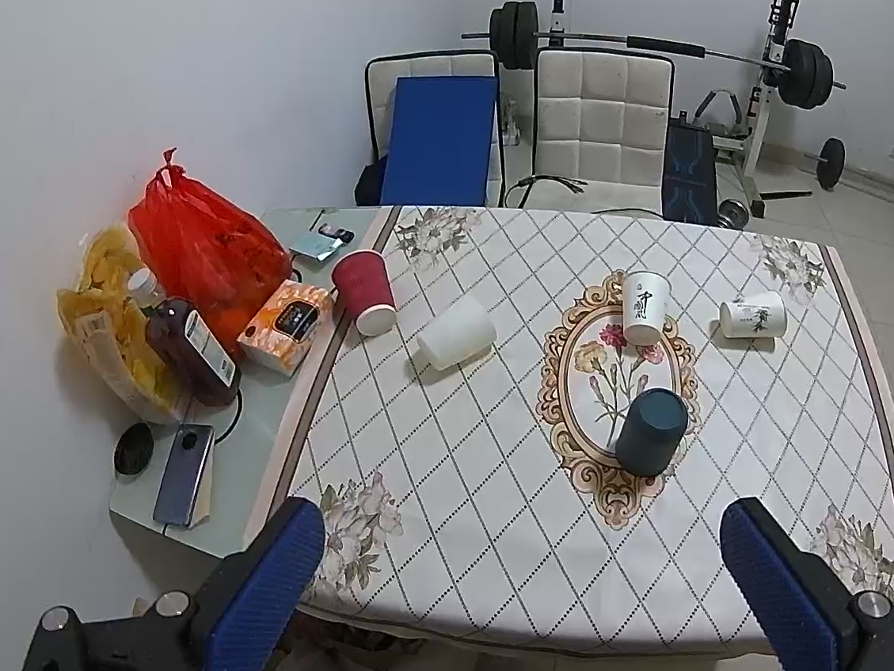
Q: If the wrist camera were aimed at the bottle at pixel (188, 351), which way should it pan to aim at the plain white cup at pixel (457, 335), left or right?
A: right
Q: Is it untrue that the phone at pixel (184, 486) is not left of the plain white cup at pixel (457, 335)?
A: yes
Q: Suppose the red cup at pixel (366, 291) and the bottle at pixel (188, 351) trade spots. Would the red cup at pixel (366, 291) then be the one farther left in the image?
A: yes
Q: If this image were projected onto a thin translucent screen, which side of the phone at pixel (184, 486) would the white printed cup at pixel (754, 315) seem to be on, left or right, to someone standing behind the screen?
A: left
